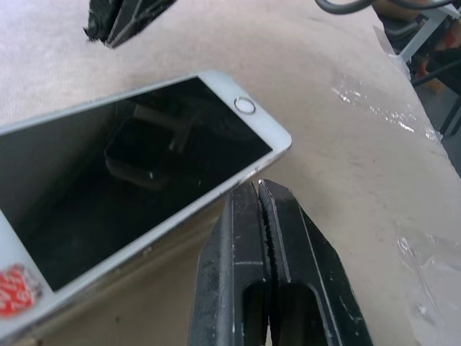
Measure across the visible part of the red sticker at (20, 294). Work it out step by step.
True span ≈ 1.1 cm
Opposite edges: (20, 265), (20, 313)
Span in pixels = 313 − 265 = 48 px
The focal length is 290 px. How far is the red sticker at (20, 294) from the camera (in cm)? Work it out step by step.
Distance from the camera = focal length × true span ÷ span in pixels = 290 × 1.1 ÷ 48 = 6.6 cm
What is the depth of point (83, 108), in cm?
10.3
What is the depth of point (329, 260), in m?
0.062
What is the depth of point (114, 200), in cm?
8.7
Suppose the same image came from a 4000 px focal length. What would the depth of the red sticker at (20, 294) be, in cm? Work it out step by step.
Distance from the camera = focal length × true span ÷ span in pixels = 4000 × 1.1 ÷ 48 = 91.7 cm
